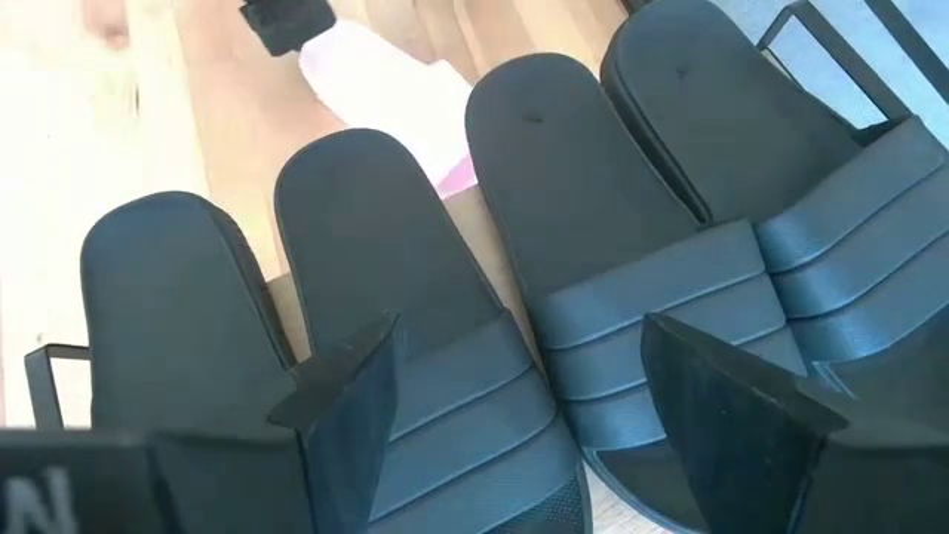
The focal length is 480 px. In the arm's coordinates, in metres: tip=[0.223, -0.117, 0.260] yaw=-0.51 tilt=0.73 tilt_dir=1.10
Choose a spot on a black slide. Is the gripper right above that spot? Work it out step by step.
Black slide: pixel (574, 202)
Spot straight below the gripper: (511, 384)
Gap right in the picture ≈ 0.032 m
Gap up in the picture ≈ 0.086 m
Picture right, in the arm's axes = (cos(yaw), sin(yaw)) = (cos(-0.51), sin(-0.51)) = (0.873, -0.488)
Picture up, in the arm's axes = (-sin(yaw), cos(yaw)) = (0.488, 0.873)
Move = gap right · picture right + gap up · picture up = 0.032 · (0.873, -0.488) + 0.086 · (0.488, 0.873) = (0.070, 0.059) m
Goal = tip + move = (0.223, -0.117) + (0.070, 0.059) = (0.293, -0.058) m
Distance to move = √(0.070² + 0.059²) = 0.092 m
Lined up (within 0.02 m)? 0.092 ≥ 0.02, so no
